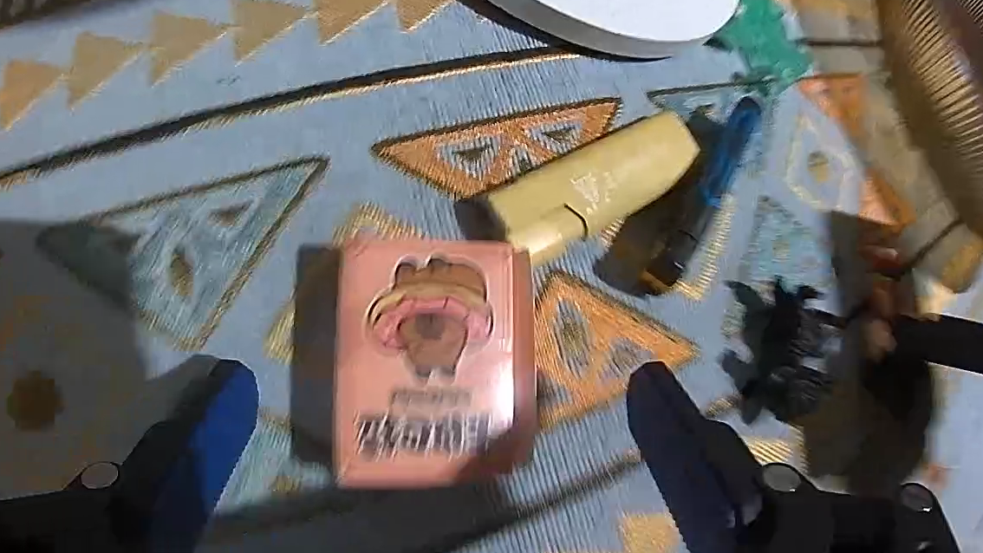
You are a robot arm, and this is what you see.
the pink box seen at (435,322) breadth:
4.5 centimeters.
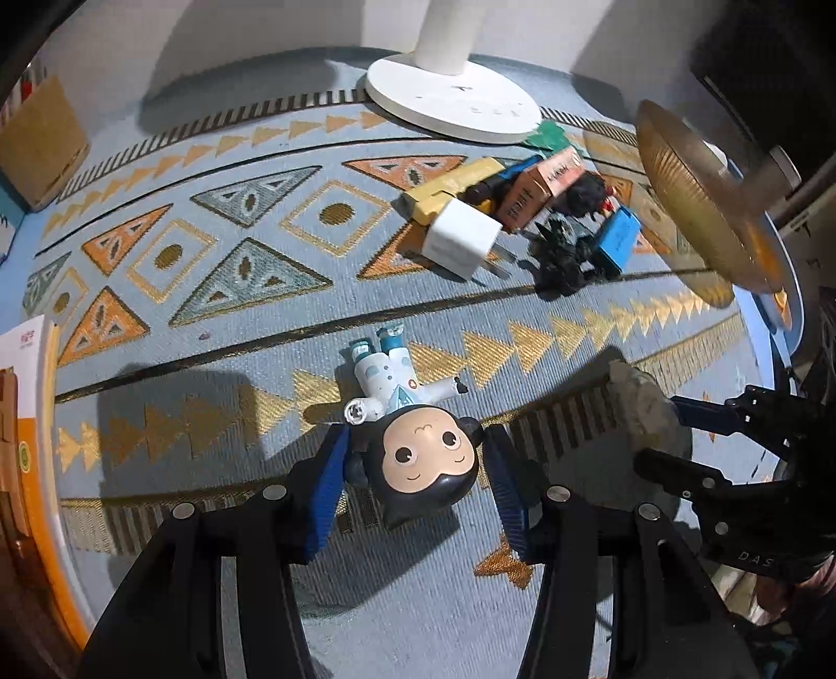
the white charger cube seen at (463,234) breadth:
2.9 centimeters.
